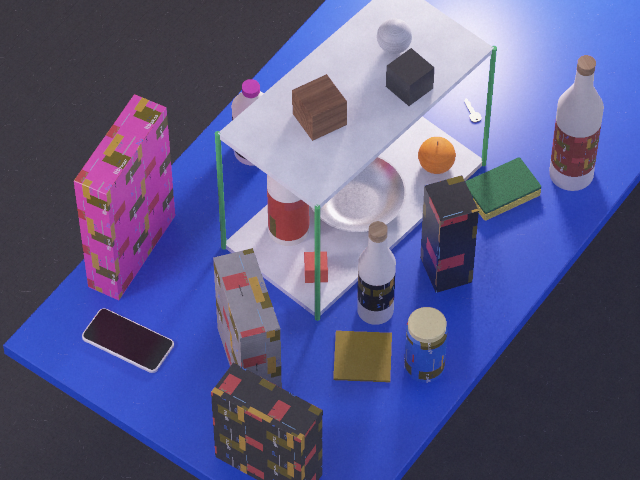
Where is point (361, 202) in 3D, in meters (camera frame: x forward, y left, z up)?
(4.258, -0.070, 0.063)

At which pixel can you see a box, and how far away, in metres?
[449, 233], 4.039 metres

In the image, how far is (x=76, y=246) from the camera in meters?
5.065

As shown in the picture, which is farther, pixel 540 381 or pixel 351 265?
pixel 540 381

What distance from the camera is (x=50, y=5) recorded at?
5421 mm

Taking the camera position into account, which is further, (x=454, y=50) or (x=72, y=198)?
(x=72, y=198)

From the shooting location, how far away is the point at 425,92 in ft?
13.139

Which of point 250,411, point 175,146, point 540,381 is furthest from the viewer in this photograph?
point 175,146

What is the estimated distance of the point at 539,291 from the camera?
13.696ft

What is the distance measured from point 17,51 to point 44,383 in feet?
2.718

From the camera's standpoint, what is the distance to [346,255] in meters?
4.201

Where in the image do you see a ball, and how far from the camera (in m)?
(394, 36), 4.011 m

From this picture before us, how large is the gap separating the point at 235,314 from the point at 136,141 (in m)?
0.321

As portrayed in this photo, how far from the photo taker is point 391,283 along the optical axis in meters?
4.058

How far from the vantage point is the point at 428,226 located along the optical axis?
161.12 inches

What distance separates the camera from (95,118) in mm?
5248

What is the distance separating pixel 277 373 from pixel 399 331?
0.811 ft

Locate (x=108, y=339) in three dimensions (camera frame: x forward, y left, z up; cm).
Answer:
(411.2, 34.4, -16.2)

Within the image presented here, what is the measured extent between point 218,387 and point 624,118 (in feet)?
3.193
